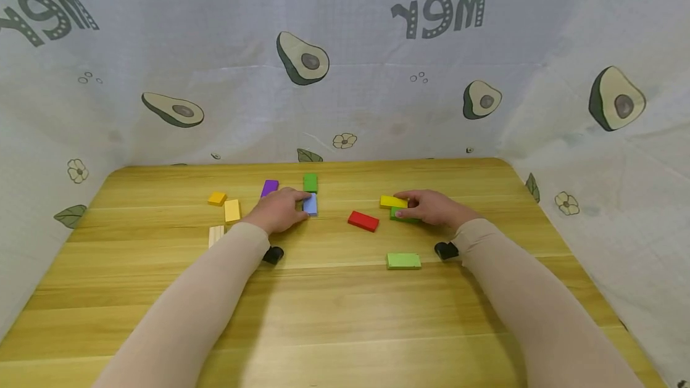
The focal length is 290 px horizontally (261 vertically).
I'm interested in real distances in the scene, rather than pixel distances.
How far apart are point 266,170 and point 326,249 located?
0.878ft

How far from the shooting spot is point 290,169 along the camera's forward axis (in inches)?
27.31

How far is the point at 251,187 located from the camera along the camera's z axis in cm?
64.9

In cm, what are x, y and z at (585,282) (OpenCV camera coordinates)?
(43.6, 17.9, 54.0)

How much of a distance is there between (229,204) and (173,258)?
0.506ft

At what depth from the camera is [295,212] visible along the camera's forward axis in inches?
21.36

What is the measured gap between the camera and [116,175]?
656 millimetres

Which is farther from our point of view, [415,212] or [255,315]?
[415,212]

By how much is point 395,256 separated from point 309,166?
0.319 m

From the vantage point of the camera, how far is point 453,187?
69.0 cm

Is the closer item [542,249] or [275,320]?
[275,320]

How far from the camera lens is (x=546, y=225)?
62.2 centimetres

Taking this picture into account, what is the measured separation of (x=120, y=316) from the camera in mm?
452

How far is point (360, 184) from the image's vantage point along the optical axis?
26.46 inches

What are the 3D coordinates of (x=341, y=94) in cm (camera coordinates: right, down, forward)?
(-0.7, -22.0, 57.3)

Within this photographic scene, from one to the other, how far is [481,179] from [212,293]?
2.077ft

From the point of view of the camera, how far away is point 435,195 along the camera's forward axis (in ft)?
1.857

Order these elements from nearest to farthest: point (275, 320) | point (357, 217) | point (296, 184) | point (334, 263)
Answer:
1. point (275, 320)
2. point (334, 263)
3. point (357, 217)
4. point (296, 184)

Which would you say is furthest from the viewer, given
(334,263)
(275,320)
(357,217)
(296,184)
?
(296,184)

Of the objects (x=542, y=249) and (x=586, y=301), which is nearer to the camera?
(x=586, y=301)

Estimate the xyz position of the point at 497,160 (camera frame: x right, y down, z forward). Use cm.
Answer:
(38.7, -9.5, 74.6)

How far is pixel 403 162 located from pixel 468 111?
19.5 centimetres

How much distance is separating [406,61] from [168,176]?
0.589m
